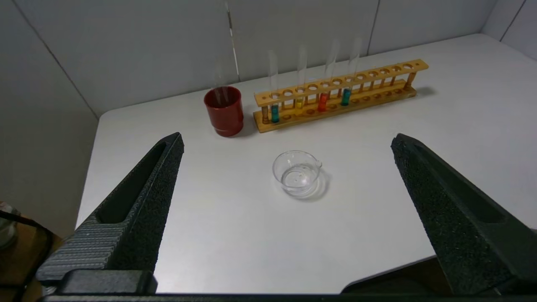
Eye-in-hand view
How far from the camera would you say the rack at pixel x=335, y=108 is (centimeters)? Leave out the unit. 64.7
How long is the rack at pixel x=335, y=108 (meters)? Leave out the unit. 0.398
